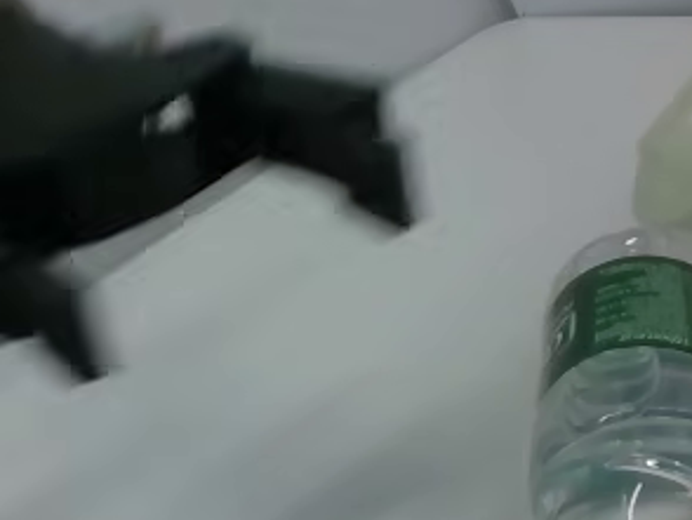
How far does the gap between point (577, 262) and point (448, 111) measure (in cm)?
39.5

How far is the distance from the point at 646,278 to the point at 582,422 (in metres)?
0.06

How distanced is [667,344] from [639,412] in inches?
1.18

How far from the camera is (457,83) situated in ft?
2.84

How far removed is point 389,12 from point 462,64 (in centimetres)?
6.1

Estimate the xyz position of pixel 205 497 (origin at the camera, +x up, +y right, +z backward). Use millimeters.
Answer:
(-93, -55, -552)

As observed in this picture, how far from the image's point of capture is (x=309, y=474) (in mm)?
531

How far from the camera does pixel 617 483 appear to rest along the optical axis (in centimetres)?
35.2

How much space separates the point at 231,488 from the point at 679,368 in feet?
0.72

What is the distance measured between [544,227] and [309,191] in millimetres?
219

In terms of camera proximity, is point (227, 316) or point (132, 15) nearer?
point (227, 316)

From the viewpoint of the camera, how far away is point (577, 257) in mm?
448

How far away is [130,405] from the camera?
66.7 centimetres

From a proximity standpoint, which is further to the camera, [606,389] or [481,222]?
[481,222]

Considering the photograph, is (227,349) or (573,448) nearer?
(573,448)

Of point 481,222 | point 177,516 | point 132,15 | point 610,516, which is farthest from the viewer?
point 132,15

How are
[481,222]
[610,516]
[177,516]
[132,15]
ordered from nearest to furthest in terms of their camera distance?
[610,516] → [177,516] → [481,222] → [132,15]

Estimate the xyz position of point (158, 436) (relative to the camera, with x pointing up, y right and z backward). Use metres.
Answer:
(-0.078, -0.082, -0.622)

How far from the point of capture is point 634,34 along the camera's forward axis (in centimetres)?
80.0

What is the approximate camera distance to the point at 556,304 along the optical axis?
1.449 feet

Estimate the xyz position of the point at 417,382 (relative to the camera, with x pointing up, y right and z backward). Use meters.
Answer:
(-0.048, 0.028, -0.557)

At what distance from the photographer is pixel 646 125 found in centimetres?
68.2

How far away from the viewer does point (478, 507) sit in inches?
18.24
